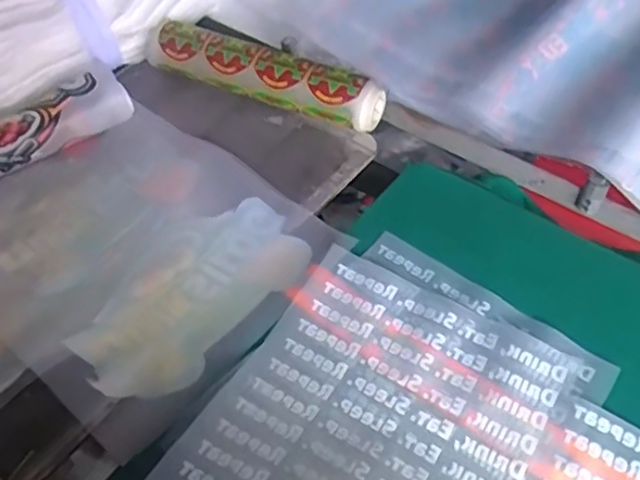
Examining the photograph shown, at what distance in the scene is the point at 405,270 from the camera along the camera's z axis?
67.1cm

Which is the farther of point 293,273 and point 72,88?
point 72,88

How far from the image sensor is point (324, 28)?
2.868ft

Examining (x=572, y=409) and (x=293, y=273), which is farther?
(x=293, y=273)

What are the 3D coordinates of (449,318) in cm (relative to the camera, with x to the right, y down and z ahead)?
(13.2, 8.1, 63.0)

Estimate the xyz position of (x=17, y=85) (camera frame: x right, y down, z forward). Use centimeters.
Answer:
(-40.6, -20.8, 82.9)

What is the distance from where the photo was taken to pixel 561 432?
55.0 cm

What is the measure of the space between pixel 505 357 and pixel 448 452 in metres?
0.11

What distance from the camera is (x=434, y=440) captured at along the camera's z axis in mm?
555

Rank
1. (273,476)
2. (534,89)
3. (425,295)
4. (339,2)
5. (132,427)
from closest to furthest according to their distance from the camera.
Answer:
(273,476)
(132,427)
(425,295)
(534,89)
(339,2)

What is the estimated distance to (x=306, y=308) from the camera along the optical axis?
25.11 inches

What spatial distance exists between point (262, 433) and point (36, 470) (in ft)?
0.70

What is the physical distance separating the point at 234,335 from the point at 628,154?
0.48 metres

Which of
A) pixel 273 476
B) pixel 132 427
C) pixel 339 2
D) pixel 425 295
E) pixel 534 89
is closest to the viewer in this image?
pixel 273 476

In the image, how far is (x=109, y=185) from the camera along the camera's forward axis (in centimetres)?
76.5

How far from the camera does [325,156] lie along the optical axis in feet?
2.56

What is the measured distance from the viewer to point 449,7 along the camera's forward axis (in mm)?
899

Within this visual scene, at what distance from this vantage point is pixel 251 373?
1.953ft

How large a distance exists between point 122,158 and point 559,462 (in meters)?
0.61

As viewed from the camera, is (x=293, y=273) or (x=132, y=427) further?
(x=293, y=273)

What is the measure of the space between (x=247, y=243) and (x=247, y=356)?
14.8 centimetres

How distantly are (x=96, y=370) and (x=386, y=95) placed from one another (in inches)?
19.30

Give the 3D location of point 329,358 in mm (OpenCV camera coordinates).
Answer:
(10, 117, 605)
